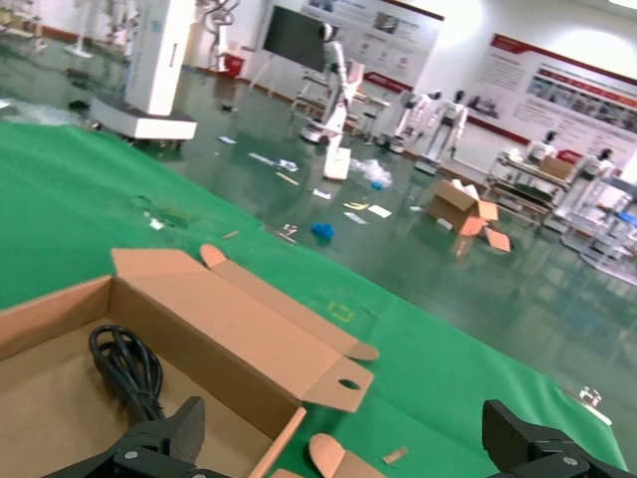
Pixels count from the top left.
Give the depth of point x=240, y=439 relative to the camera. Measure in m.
0.35 meters
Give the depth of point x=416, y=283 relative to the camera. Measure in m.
2.70 meters
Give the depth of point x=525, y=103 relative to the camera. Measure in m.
5.81 meters
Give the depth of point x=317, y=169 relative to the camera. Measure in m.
4.30 meters
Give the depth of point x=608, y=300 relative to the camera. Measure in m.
4.03 meters
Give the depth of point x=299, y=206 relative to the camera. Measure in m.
3.09 meters
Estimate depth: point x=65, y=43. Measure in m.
4.81 meters
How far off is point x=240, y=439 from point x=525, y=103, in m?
6.70 meters
